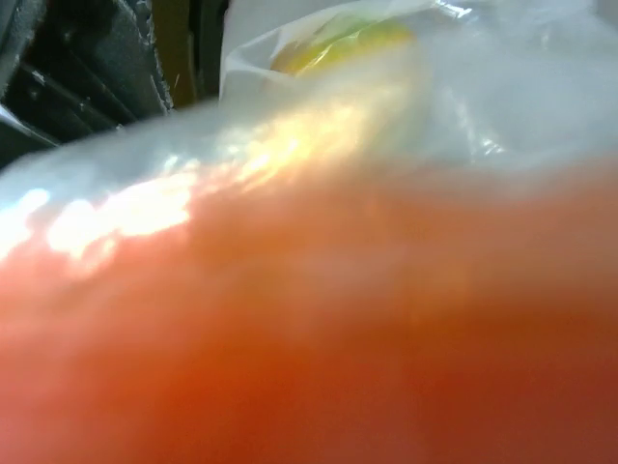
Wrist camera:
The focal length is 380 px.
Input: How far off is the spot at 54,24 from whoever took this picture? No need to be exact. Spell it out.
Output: one hundred one millimetres
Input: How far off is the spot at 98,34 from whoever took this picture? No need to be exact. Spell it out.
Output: one hundred five millimetres
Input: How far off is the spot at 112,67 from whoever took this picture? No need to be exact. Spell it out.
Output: one hundred twelve millimetres
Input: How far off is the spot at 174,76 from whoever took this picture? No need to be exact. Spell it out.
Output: one hundred eight millimetres
